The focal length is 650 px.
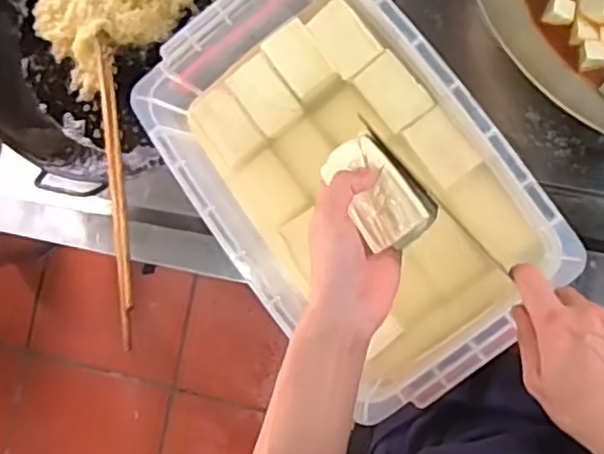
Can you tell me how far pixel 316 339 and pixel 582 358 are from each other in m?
0.174

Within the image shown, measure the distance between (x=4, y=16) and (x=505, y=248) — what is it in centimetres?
78.1

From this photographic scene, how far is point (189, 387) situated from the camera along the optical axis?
1.677m

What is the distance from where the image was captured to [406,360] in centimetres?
64.3

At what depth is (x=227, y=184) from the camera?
0.690 metres

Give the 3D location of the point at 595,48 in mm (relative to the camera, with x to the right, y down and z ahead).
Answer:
(298, -181, 624)

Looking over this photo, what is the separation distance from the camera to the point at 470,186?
618 mm

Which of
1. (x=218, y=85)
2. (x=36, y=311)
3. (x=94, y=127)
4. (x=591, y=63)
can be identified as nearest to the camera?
(x=591, y=63)

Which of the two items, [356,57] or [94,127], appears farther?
[94,127]

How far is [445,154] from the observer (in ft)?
2.048

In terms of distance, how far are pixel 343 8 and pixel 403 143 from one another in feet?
0.492

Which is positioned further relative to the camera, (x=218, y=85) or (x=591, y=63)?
(x=218, y=85)

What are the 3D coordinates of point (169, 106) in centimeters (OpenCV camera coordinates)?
(-12.5, -11.8, 64.5)

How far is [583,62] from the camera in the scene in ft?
2.046

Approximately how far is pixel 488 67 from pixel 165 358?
1.244m

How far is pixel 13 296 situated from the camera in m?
1.784

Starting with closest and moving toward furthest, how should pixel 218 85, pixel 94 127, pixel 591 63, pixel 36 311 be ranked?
1. pixel 591 63
2. pixel 218 85
3. pixel 94 127
4. pixel 36 311

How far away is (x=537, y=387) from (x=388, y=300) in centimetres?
12.0

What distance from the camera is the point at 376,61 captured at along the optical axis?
2.100ft

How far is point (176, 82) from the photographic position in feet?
2.131

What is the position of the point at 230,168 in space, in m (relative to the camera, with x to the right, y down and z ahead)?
(-0.072, -0.062, 0.693)

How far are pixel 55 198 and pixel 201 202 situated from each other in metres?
0.727
